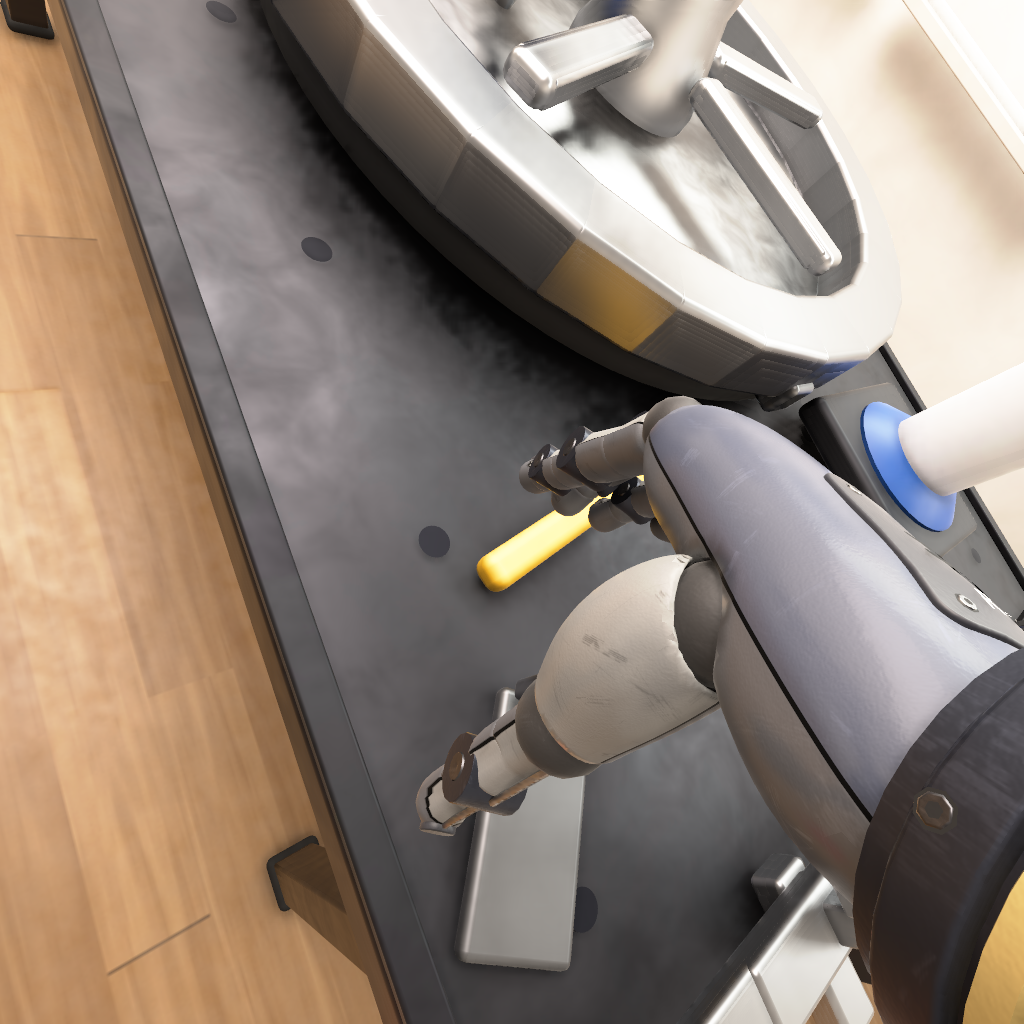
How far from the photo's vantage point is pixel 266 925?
964 millimetres

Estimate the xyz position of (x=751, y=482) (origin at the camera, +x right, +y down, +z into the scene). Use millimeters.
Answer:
(42, -5, 100)

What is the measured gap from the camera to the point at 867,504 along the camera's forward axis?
99mm

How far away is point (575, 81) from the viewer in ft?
1.755

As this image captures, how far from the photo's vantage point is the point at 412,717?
1.250 feet

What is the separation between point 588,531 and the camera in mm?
525

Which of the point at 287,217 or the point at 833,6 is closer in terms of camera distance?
the point at 287,217

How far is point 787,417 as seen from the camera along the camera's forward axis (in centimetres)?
79.6

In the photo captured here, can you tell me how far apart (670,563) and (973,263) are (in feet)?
8.925

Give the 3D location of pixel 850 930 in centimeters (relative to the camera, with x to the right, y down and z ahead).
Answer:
(23.5, 29.0, 39.5)

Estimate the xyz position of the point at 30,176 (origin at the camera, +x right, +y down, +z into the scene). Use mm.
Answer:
(-1051, -733, 1245)

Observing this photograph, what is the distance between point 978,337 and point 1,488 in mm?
2903

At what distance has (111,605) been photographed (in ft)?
3.362

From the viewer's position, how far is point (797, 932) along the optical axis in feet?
1.278

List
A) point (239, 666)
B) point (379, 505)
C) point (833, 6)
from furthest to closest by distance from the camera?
point (833, 6) → point (239, 666) → point (379, 505)

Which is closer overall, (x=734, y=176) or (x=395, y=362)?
(x=395, y=362)

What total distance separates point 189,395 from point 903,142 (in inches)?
109.04

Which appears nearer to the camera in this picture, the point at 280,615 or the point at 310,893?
the point at 280,615

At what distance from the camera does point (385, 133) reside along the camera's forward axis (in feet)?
1.560

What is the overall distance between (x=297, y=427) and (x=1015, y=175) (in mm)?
2635

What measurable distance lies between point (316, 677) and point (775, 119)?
1.204 m

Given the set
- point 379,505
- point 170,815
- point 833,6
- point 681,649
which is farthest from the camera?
point 833,6

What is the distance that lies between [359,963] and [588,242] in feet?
2.504
